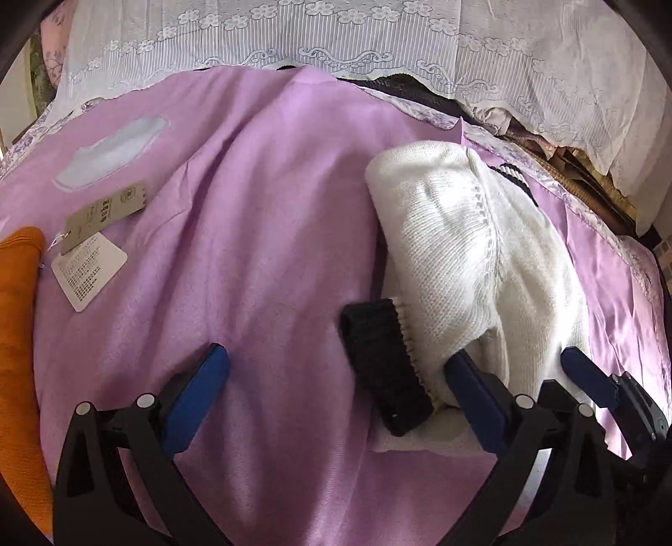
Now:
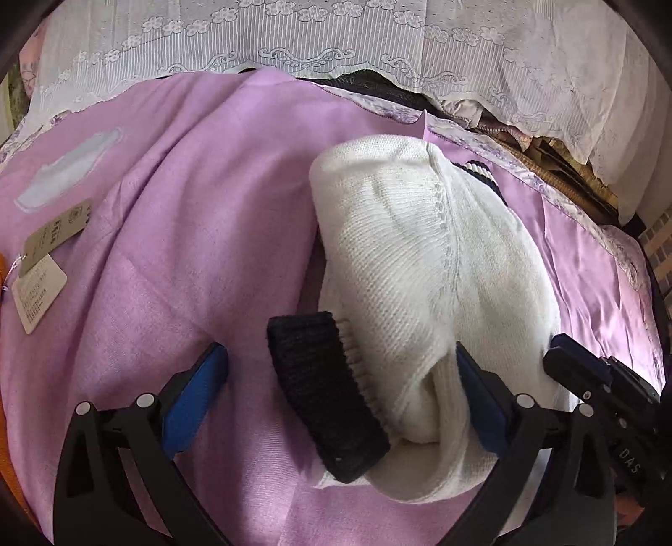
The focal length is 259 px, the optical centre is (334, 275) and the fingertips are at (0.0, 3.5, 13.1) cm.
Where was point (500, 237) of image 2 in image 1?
[531, 233]
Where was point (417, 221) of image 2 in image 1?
[462, 217]
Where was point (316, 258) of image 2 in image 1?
[378, 251]
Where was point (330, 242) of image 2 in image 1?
[392, 239]
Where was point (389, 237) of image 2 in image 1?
[440, 235]
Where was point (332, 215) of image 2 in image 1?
[392, 214]
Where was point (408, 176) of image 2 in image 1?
[452, 179]
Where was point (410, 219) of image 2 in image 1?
[457, 216]
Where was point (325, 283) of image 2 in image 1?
[386, 274]
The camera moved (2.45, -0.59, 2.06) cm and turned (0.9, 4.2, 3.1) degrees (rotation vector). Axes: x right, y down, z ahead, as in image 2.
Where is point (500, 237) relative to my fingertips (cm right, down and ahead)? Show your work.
Match in image 1: (531, 233)
Lens distortion: too large to triangulate
Estimated depth ≈ 13.9 cm
Right of the camera ≈ 10.6 cm
Down from the camera ≈ -2.4 cm
Offset = (right, down, depth) − fingertips = (10.6, -2.4, 13.9) − (0.0, 3.5, 13.1) = (10.6, -5.9, 0.8) cm
Between the fingers? no
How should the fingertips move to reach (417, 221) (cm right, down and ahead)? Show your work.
Match in image 1: (462, 217)
Lens distortion: too large to triangulate
Estimated depth ≈ 12.5 cm
Right of the camera ≈ 4.2 cm
Down from the camera ≈ -2.7 cm
Offset = (right, down, depth) − fingertips = (4.2, -2.7, 12.5) − (0.0, 3.5, 13.1) = (4.2, -6.2, -0.6) cm
Between the fingers? no
